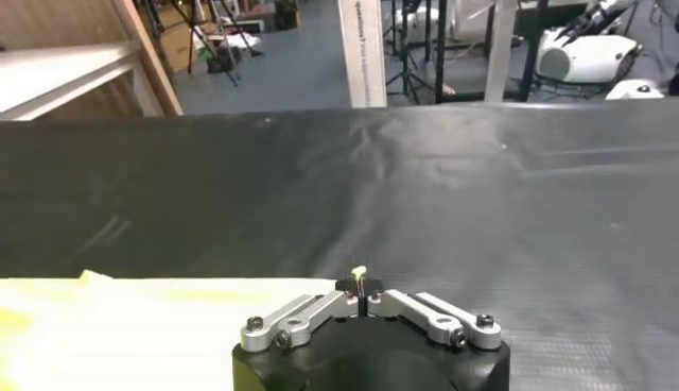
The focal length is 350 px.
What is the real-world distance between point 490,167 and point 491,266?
0.121 m

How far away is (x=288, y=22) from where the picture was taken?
4.553 m

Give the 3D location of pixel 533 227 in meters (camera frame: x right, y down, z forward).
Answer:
(0.142, 0.019, 0.258)

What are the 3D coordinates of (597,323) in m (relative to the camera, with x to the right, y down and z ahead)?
(0.145, 0.069, 0.196)

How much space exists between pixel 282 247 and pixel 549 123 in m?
0.306

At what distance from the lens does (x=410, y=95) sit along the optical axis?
7.607 ft

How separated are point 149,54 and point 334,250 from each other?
1005mm

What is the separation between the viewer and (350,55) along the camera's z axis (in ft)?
3.351

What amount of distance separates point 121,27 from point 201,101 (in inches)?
64.13

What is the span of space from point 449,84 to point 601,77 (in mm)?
921

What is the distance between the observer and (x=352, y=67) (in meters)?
1.040

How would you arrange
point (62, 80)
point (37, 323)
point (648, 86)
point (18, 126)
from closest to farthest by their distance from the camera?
1. point (37, 323)
2. point (18, 126)
3. point (62, 80)
4. point (648, 86)

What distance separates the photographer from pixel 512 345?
0.192 meters

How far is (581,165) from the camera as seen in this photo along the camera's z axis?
12.14 inches

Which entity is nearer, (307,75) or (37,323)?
(37,323)

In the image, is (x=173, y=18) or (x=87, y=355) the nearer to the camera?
(x=87, y=355)

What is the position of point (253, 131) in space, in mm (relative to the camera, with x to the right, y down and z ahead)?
(-112, -89, 442)

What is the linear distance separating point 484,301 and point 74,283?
292 millimetres

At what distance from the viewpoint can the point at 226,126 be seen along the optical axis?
1.510 feet

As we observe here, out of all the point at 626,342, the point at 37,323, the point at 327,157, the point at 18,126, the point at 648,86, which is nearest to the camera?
the point at 626,342

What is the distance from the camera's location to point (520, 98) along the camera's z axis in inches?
81.60

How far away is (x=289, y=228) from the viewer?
0.290 m

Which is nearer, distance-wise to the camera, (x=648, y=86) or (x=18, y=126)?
(x=18, y=126)
